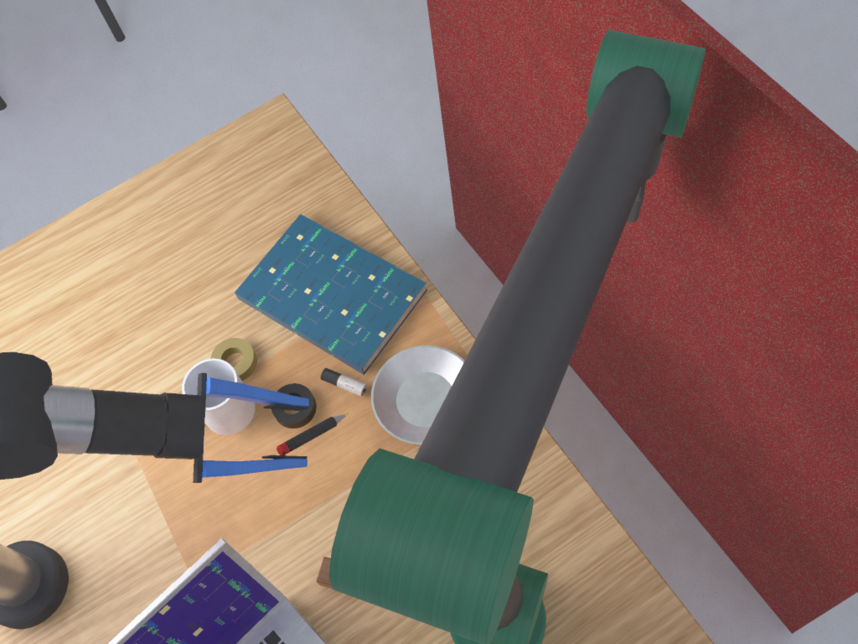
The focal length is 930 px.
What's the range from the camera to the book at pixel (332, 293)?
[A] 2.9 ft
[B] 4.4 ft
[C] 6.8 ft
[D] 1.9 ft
[B] 4.4 ft
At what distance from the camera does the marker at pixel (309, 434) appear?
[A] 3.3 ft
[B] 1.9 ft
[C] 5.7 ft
[A] 3.3 ft
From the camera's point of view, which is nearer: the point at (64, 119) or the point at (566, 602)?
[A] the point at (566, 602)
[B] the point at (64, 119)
[A] the point at (566, 602)
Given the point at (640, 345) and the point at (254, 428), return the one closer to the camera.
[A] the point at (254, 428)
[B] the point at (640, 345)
[A] the point at (254, 428)
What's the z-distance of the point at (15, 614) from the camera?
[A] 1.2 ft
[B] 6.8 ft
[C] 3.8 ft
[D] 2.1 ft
[C] 3.8 ft
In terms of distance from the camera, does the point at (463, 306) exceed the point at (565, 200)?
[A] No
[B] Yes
[B] Yes
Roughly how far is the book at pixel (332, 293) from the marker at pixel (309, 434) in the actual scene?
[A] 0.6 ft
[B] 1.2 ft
[B] 1.2 ft
